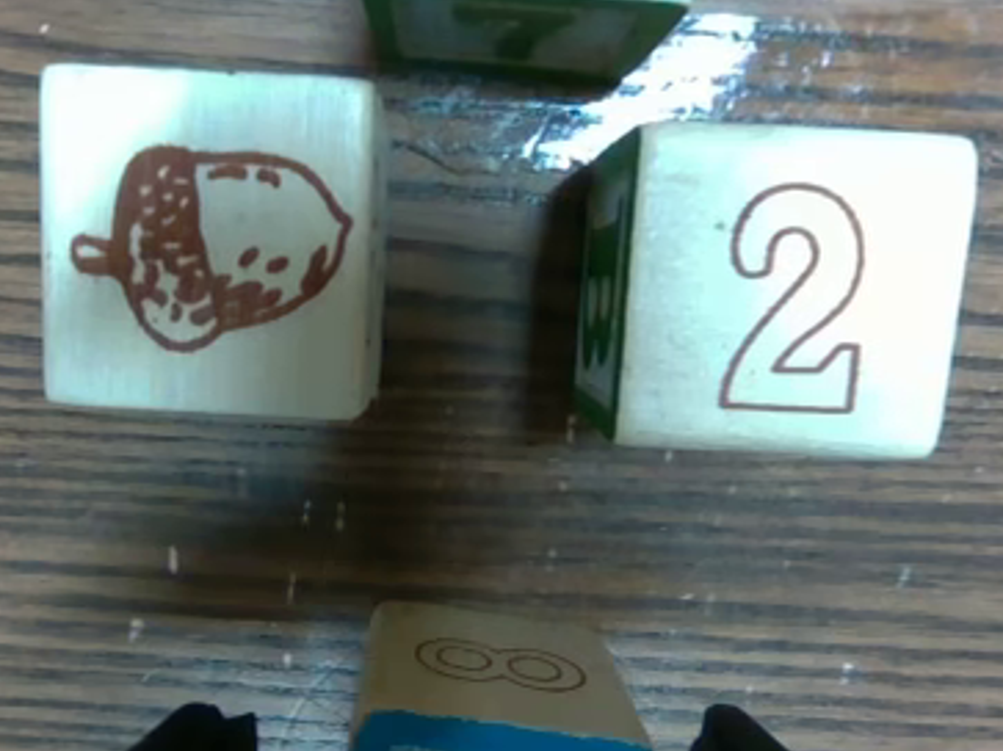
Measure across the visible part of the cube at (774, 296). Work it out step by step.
True span ≈ 2.9 cm
Endpoints: (766, 450), (784, 127)
Span in pixels = √((784 − 766)² + (450 − 127)²) = 324 px
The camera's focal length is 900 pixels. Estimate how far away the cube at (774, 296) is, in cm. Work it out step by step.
Distance = focal length × true span ÷ span in pixels = 900 × 2.9 ÷ 324 = 8.1 cm
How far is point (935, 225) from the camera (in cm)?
7.9
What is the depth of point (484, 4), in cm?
8.0
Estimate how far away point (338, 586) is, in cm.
11.6
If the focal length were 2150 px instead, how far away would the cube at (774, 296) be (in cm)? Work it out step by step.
Distance = focal length × true span ÷ span in pixels = 2150 × 2.9 ÷ 324 = 19.2 cm
